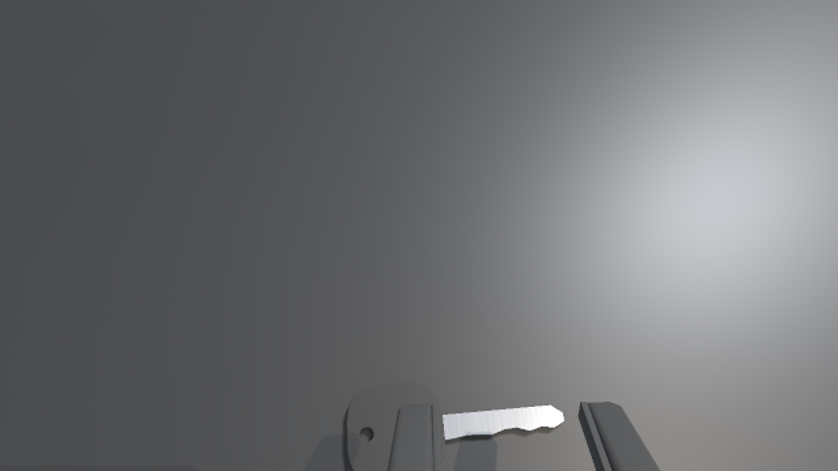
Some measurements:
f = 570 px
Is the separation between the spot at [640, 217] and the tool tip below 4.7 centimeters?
No
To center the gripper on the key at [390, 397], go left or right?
left
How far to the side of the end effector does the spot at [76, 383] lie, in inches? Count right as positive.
-4.7
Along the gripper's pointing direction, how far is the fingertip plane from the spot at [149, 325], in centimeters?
5.9
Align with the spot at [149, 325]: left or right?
left
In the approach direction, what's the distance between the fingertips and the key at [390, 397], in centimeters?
3.7
